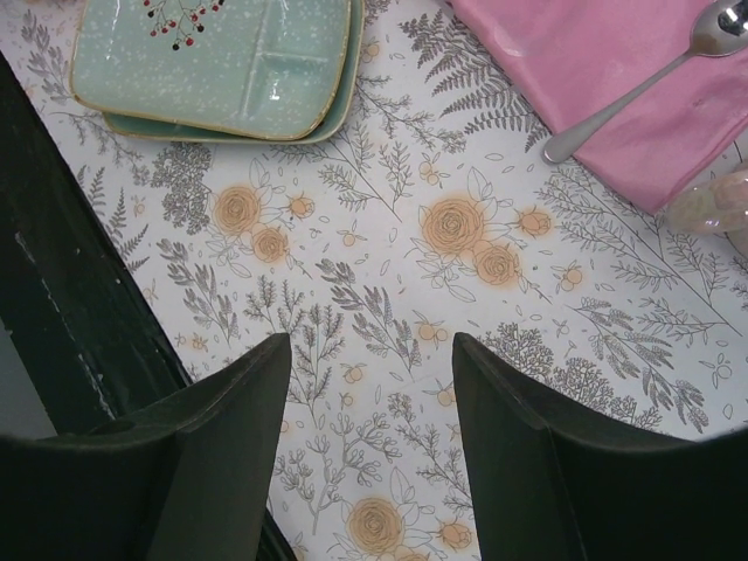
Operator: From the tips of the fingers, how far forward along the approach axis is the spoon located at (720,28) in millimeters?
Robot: 226
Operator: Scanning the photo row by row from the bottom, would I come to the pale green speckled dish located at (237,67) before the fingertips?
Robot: no
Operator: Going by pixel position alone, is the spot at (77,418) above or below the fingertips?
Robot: below
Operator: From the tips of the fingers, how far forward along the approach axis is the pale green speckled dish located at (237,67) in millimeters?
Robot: 272
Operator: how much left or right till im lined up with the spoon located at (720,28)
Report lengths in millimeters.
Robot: 217 right
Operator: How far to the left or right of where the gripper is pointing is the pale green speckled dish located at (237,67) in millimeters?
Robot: 105 left
